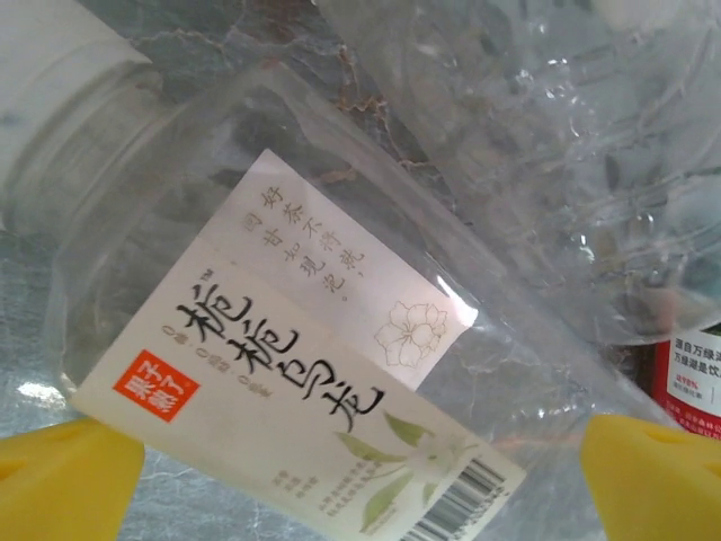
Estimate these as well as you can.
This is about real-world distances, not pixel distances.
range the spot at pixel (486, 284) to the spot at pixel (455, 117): 5.1 cm.
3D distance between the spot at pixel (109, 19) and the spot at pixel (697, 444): 14.8 cm.
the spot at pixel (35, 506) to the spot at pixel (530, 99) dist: 15.2 cm.
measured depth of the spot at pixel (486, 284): 13.7 cm.
